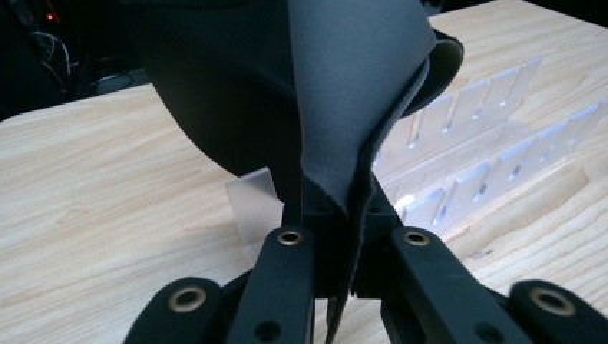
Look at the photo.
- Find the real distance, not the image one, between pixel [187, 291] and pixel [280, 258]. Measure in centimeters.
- 2.0 centimeters.
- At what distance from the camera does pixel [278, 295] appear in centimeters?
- 5.7 centimeters.
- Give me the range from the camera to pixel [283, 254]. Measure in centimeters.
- 6.9 centimeters.
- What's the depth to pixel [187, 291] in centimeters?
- 5.9 centimeters.
